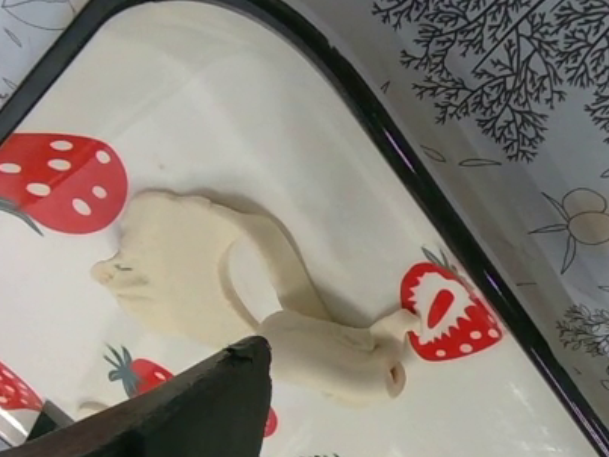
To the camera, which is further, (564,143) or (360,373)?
(360,373)

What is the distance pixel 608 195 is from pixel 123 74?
126 millimetres

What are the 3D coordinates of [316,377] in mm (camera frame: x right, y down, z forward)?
(4, 42, 184)

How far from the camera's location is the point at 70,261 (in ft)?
0.862

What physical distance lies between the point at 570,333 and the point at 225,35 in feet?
0.359

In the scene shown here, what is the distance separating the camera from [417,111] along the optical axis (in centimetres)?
14.3

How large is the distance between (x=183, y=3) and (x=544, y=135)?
85 mm

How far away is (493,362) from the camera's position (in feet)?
0.571

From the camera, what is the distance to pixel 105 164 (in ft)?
0.698

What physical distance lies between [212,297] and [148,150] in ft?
0.164

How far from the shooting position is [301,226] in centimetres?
18.2

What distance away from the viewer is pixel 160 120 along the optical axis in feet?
0.615

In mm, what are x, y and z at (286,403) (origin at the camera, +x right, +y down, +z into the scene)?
(-6, 65, 247)

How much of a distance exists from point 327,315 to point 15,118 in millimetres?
113

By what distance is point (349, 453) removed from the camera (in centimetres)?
24.6

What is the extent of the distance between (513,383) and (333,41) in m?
0.103

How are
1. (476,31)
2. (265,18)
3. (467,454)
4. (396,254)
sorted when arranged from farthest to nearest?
(467,454)
(396,254)
(265,18)
(476,31)

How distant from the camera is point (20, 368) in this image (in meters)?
0.355

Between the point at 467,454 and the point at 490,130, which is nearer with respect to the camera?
the point at 490,130

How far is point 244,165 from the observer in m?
0.180

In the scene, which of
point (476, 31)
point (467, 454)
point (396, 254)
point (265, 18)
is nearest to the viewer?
point (476, 31)

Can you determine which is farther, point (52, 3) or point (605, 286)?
point (52, 3)

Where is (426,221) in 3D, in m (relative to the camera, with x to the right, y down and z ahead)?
(0.030, -0.002, 0.157)
